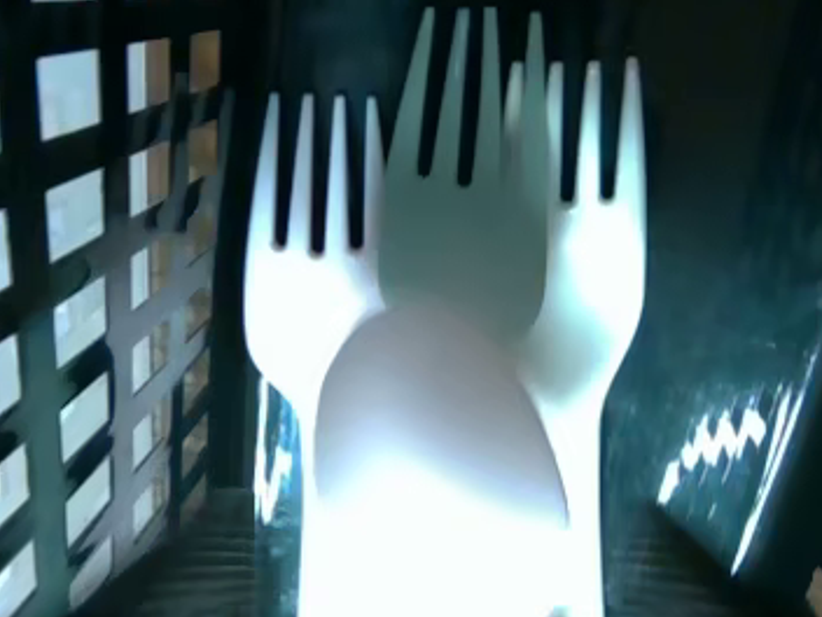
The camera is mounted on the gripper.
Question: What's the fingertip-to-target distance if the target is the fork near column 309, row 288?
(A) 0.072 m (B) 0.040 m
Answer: (B) 0.040 m

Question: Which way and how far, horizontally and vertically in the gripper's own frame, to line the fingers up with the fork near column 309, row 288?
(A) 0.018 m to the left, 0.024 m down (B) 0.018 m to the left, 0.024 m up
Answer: (B) 0.018 m to the left, 0.024 m up

